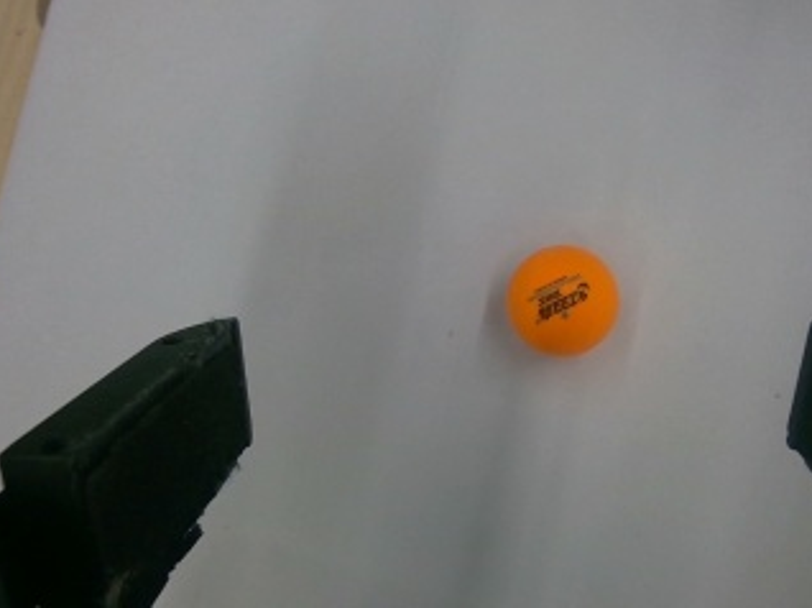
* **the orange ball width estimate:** 38 mm
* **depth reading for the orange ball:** 184 mm
